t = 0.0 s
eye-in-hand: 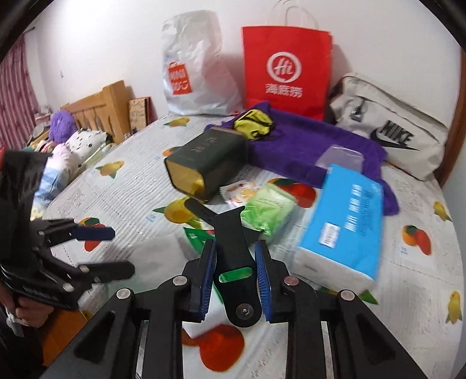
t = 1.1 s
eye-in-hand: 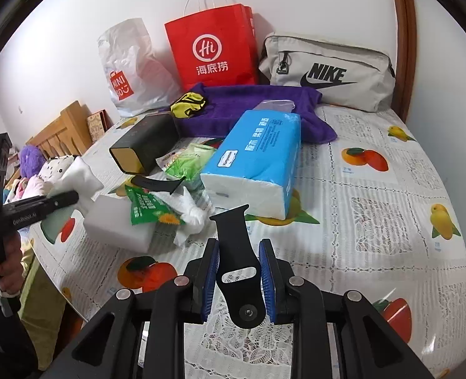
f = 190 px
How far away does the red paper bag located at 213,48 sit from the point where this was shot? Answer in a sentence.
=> As far as I can tell, the red paper bag located at 213,48 is 0.423 metres from the camera.
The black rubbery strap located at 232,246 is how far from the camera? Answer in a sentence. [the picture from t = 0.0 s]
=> Looking through the camera, the black rubbery strap located at 232,246 is about 0.125 metres away.
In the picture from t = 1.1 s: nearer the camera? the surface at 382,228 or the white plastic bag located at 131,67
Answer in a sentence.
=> Looking at the surface at 382,228 and the white plastic bag located at 131,67, what sits nearer the lens is the surface at 382,228.
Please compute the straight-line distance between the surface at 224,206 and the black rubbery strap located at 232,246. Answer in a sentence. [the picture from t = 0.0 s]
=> The distance of the surface at 224,206 from the black rubbery strap located at 232,246 is about 0.150 metres.
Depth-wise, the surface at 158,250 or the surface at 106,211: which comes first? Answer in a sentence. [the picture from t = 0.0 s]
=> Checking the surface at 158,250 against the surface at 106,211, the one with less depth is the surface at 158,250.
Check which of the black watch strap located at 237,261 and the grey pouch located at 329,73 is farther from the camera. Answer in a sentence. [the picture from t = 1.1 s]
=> Of the black watch strap located at 237,261 and the grey pouch located at 329,73, the more distant from the viewpoint is the grey pouch.
